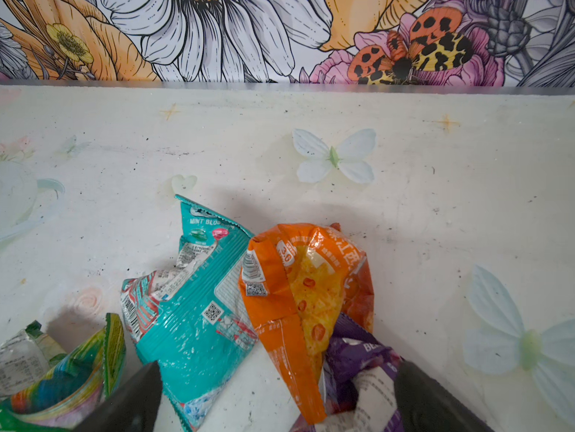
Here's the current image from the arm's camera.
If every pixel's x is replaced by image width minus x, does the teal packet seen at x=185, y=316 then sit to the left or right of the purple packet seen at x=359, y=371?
right
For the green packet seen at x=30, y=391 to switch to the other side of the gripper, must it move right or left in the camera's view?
right
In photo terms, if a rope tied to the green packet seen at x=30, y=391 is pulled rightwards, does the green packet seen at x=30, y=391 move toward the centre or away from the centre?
toward the centre
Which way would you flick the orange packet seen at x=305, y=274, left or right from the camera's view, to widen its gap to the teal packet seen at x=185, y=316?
right
